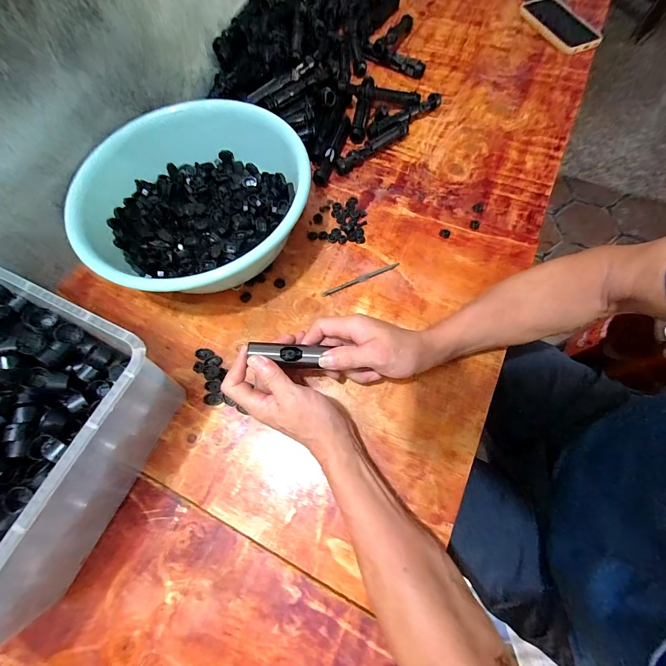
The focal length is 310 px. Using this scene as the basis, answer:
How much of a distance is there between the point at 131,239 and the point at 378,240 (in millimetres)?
350

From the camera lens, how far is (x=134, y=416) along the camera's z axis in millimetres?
308

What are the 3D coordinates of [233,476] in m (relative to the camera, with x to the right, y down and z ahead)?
(-0.113, 0.163, 0.347)

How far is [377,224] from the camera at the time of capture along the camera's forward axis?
463 mm

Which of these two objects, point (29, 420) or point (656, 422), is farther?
point (29, 420)

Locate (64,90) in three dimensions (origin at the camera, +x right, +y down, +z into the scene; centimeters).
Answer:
(-32.5, -29.4, 37.0)

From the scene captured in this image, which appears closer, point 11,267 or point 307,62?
point 11,267

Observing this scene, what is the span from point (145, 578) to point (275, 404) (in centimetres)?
23.2

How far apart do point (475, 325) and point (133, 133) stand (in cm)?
52.6

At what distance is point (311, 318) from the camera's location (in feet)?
1.357

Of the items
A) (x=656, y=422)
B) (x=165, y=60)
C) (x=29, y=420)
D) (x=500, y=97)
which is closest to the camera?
(x=656, y=422)

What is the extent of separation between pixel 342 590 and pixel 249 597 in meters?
0.094

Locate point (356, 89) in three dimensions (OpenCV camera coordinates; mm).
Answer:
(41, -424, 533)

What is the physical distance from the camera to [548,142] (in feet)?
1.648

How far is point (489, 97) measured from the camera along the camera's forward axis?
1.800 feet

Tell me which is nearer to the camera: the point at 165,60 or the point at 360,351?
the point at 360,351

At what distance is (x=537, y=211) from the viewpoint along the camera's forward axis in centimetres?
45.8

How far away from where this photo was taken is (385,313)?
412 millimetres

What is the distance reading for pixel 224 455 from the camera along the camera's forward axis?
1.169ft

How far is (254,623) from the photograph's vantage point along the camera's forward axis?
29.8 centimetres

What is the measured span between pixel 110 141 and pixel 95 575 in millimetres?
530

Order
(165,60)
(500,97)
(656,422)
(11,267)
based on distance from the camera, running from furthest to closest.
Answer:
(500,97) > (165,60) > (11,267) > (656,422)

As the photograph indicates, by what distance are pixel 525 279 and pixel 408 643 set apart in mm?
360
